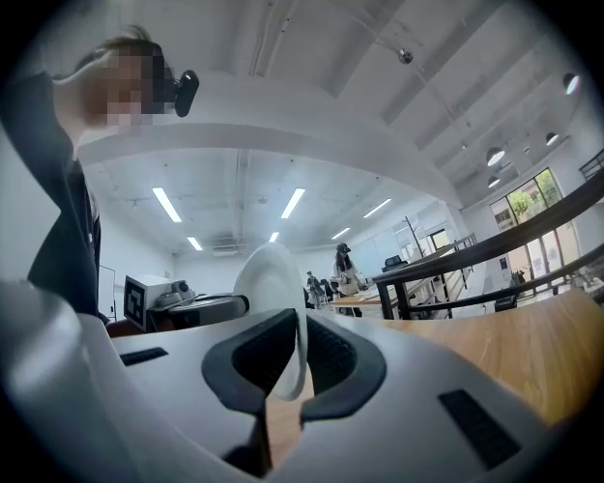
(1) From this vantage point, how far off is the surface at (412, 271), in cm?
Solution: The z-distance from the camera to the surface at (412, 271) is 68.9 centimetres.
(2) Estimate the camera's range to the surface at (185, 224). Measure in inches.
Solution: The camera is separated from the surface at (185, 224) by 149.9 inches.
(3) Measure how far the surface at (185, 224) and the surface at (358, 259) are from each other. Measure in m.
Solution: In the real scene, the surface at (185, 224) and the surface at (358, 259) are separated by 6.663 metres, point to point.
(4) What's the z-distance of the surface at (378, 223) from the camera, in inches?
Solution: The range from the camera to the surface at (378, 223) is 218.6 inches.
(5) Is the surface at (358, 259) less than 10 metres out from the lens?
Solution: yes
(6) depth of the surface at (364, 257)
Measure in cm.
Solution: The z-distance from the camera to the surface at (364, 257) is 589.6 centimetres.
